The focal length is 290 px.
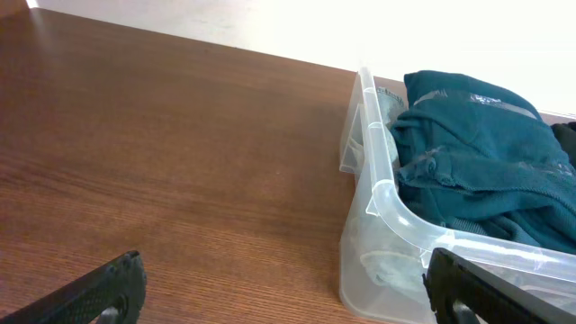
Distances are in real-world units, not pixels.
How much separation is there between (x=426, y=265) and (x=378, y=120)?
9.8 cm

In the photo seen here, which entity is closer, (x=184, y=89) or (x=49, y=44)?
(x=184, y=89)

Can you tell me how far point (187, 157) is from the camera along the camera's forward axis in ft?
1.101

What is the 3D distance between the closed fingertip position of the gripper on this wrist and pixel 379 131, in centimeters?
12.4

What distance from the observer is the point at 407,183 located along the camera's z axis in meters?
0.218

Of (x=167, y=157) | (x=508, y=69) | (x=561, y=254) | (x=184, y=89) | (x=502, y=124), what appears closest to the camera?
(x=561, y=254)

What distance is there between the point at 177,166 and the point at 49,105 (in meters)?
0.200

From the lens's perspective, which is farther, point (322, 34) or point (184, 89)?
point (322, 34)

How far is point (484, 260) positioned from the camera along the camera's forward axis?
13.3cm

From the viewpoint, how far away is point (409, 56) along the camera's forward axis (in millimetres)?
560

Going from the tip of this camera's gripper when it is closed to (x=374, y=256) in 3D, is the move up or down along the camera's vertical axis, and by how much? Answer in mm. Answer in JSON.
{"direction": "down", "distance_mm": 21}

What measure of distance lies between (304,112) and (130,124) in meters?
0.237

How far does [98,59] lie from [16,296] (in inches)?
15.22

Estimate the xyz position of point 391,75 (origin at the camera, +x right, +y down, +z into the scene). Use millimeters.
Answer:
(203, -176, 587)

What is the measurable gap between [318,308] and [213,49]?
0.502 meters

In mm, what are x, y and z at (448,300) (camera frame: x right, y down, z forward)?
(46, 40, 84)

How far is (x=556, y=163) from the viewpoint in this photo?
0.728 feet

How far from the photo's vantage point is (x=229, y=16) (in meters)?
0.550

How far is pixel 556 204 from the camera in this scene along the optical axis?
18.3cm

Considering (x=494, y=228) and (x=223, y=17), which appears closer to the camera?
(x=494, y=228)

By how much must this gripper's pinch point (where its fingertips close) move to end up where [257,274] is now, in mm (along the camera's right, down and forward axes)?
(-26, 61, 150)

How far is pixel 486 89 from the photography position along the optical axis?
28.5 centimetres

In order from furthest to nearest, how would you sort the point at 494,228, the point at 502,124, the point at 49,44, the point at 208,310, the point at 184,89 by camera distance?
the point at 49,44 → the point at 184,89 → the point at 502,124 → the point at 208,310 → the point at 494,228

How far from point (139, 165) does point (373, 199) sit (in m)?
0.264

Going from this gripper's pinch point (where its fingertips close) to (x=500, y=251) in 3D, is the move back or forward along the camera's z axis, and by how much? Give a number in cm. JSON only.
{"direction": "forward", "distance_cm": 3.6}

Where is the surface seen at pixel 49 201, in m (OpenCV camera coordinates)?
(-0.222, 0.035, 0.266)

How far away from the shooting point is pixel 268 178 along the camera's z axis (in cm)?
32.9
